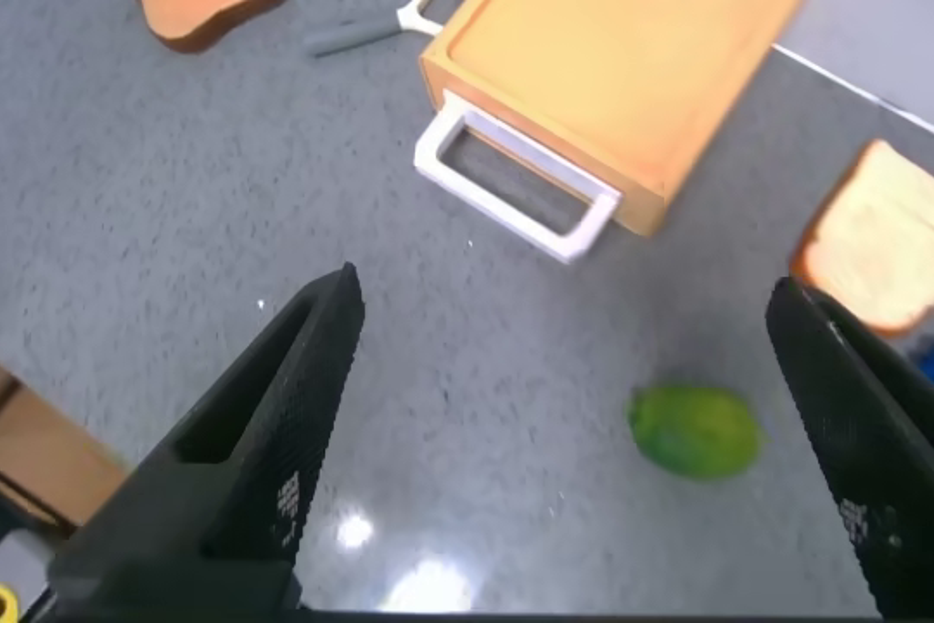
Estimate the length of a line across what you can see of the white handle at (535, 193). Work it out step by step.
Physical size ≈ 14.7 cm
Opposite edges: (427, 128), (599, 232)
Size in pixels = √((599 − 427)² + (232 − 128)²) = 201 px
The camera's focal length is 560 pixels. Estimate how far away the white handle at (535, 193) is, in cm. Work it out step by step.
Depth = focal length × physical size ÷ size in pixels = 560 × 14.7 ÷ 201 = 41.0 cm
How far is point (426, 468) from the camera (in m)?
0.40
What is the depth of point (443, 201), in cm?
44.3
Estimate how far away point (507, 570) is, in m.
0.39
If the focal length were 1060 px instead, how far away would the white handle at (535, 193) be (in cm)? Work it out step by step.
Depth = focal length × physical size ÷ size in pixels = 1060 × 14.7 ÷ 201 = 77.5 cm
